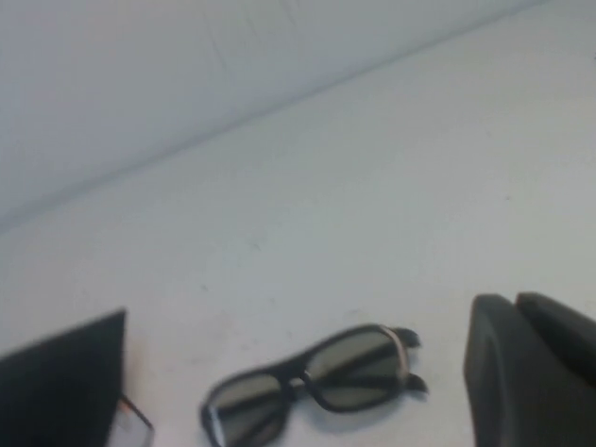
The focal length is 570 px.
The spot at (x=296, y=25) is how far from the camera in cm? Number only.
66.9
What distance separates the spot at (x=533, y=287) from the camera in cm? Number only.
35.9
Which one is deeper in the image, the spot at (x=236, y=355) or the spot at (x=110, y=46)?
spot at (x=110, y=46)
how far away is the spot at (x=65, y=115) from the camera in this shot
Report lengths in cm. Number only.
71.7
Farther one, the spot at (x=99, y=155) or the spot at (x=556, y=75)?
spot at (x=99, y=155)
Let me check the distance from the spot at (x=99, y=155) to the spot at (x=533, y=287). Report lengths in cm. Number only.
58.3
